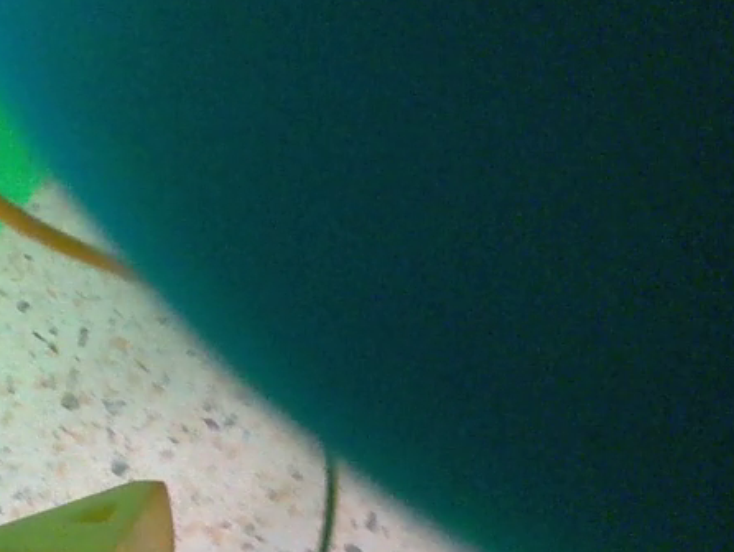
As for the spot at (117, 526) and the spot at (176, 524), the farther away is the spot at (176, 524).
Seen from the camera, the spot at (129, 402) lies at a depth of 12.8 cm.
The distance of the spot at (117, 526) from the spot at (129, 402) is about 5.7 cm.
The segment joining the spot at (213, 409) and the spot at (176, 524) has a length of 2.6 cm.
In this image, the depth of the spot at (129, 537) is roughly 7.4 cm.
The photo places the spot at (213, 409) at a depth of 12.5 cm.
Looking through the camera, the spot at (61, 374) is about 13.1 cm away.
